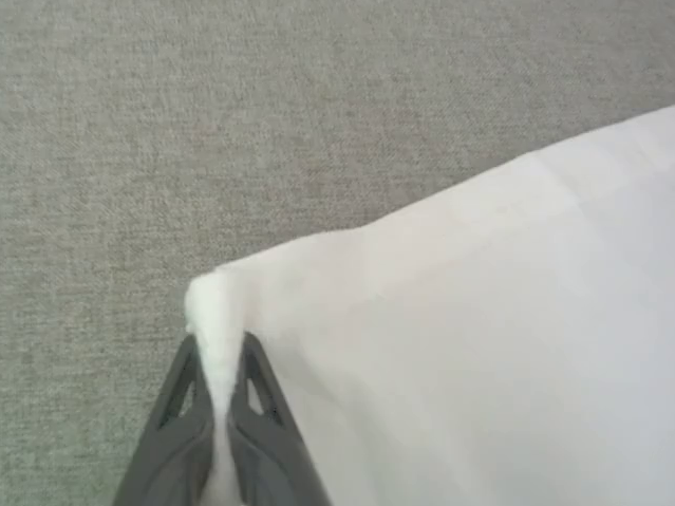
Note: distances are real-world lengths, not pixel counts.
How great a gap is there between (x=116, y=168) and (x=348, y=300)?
70 mm

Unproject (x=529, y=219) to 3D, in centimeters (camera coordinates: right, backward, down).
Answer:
(5.0, -14.7, -0.9)

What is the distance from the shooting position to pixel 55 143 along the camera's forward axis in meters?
0.130

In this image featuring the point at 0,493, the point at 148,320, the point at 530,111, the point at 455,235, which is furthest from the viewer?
the point at 530,111

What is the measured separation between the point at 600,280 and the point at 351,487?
0.083 m

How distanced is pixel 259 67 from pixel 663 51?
0.146m

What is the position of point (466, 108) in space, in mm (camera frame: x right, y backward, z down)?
(39, -171, -44)

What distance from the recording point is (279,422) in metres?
0.080

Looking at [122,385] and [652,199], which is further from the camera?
[652,199]

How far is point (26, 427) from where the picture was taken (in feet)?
0.326

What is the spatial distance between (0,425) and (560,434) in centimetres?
12.1

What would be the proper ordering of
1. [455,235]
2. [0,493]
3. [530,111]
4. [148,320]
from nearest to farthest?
1. [0,493]
2. [148,320]
3. [455,235]
4. [530,111]

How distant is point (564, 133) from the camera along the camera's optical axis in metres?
0.174

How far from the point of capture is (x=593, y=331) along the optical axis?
134 millimetres

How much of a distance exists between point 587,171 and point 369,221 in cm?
6.5

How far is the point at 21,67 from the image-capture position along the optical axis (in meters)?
0.140

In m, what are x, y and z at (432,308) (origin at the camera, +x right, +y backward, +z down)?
(0.022, -0.129, 0.014)

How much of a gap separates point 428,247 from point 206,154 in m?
0.064

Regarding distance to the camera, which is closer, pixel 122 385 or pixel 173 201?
pixel 122 385

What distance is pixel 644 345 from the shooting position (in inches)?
5.33

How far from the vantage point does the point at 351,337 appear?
12.0cm

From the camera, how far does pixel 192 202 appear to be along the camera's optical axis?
13.4 centimetres

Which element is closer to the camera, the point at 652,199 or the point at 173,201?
the point at 173,201
